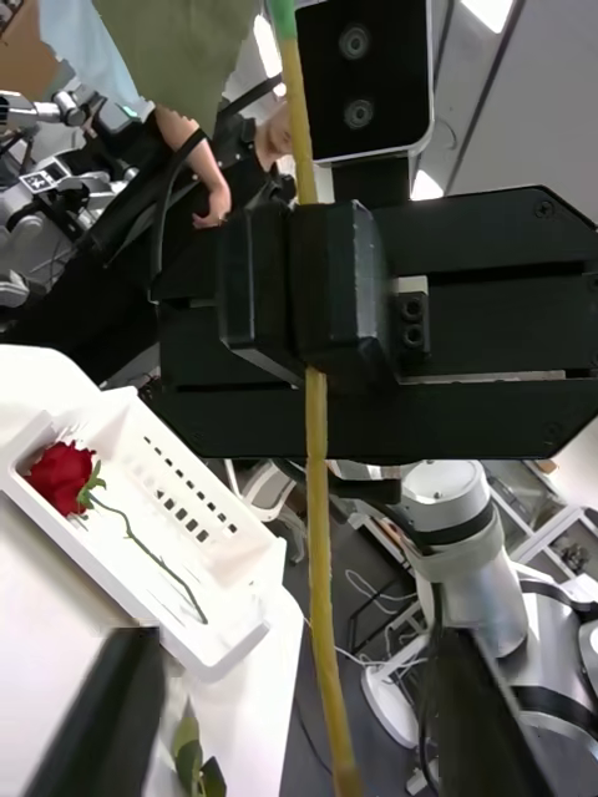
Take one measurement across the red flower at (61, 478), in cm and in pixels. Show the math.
Actual span ~ 6.4 cm
Edges: (30, 473), (86, 483)
Span in the image = sqrt((86 - 30)**2 + (483 - 473)**2) = 57 px
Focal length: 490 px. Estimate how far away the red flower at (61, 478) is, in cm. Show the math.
Depth = focal length * actual span / span in the image = 490 * 6.4 / 57 = 55.0 cm
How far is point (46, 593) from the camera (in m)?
0.505
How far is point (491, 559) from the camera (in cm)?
32.4
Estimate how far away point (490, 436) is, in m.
0.122
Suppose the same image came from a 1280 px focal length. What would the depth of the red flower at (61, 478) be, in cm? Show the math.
Depth = focal length * actual span / span in the image = 1280 * 6.4 / 57 = 143.7 cm
